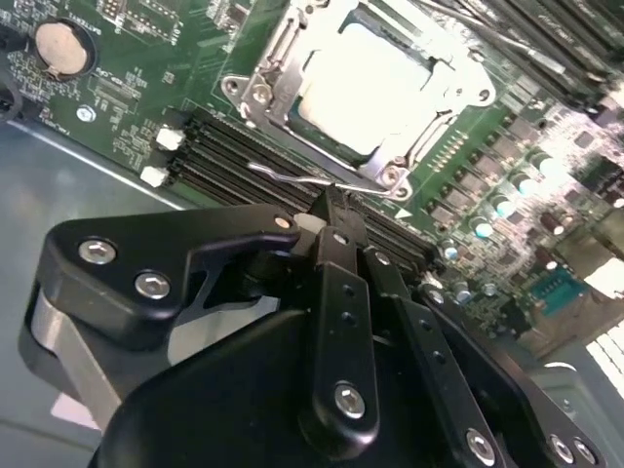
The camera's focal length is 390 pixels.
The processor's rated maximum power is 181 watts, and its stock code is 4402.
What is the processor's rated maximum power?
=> The processor's rated maximum power is 181 watts.
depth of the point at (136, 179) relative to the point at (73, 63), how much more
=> 3.0 cm
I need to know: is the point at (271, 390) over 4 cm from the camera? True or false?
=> true
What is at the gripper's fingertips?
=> A thin metal lever
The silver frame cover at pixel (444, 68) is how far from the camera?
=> 15.6 cm
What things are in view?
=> A black gripper, a green circuit board, a processor in a metal socket frame, metal levers, black memory slots, a round coin battery and small electronic components.
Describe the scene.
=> A black robotic gripper reaches over a green circuit board. The board has a shiny square processor in a metal frame, with long black slots on either side. Grey surfaces are visible around the board's edges.
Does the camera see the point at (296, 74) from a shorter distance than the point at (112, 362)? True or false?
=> false
